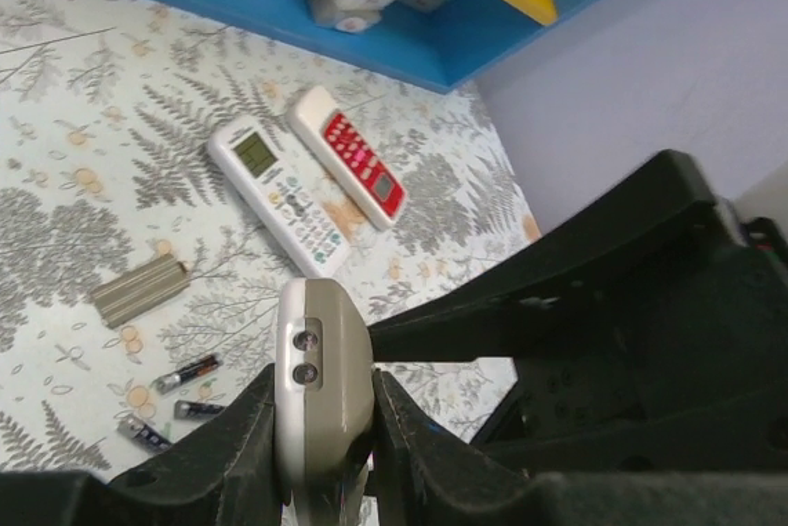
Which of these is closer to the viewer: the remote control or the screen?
The remote control is nearer.

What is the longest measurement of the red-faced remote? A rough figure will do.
close to 13 centimeters

